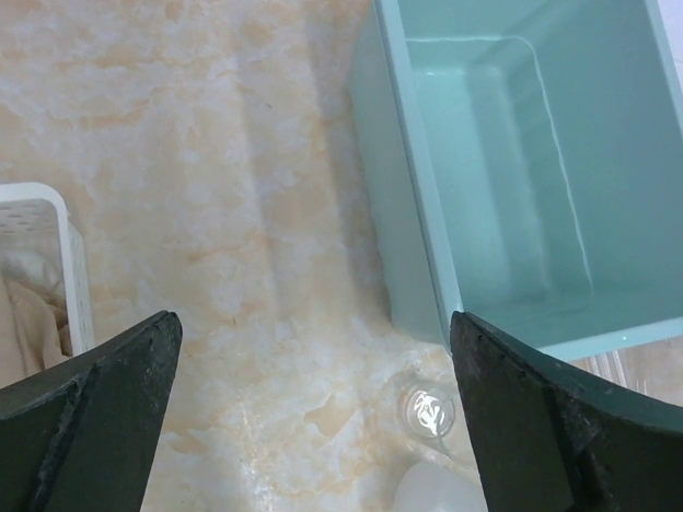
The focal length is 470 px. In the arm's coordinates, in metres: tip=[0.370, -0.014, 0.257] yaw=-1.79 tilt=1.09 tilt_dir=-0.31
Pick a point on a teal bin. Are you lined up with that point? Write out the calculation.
Teal bin: pixel (545, 218)
Where the gripper would land if lowered straight down: (260, 348)
Gap right in the picture ≈ 0.262 m
Gap up in the picture ≈ 0.121 m
Picture right, in the arm's axes = (cos(yaw), sin(yaw)) = (cos(-1.79), sin(-1.79)) = (-0.217, -0.976)
Picture up, in the arm's axes = (-sin(yaw), cos(yaw)) = (0.976, -0.217)
Move = gap right × picture right + gap up × picture up = 0.262 × (-0.217, -0.976) + 0.121 × (0.976, -0.217) = (0.061, -0.282) m
Goal = tip + move = (0.370, -0.014) + (0.061, -0.282) = (0.431, -0.296) m
Length of the move = √(0.061² + (-0.282)²) = 0.289 m
Lined up (within 0.02 m)? 0.289 ≥ 0.02, so no
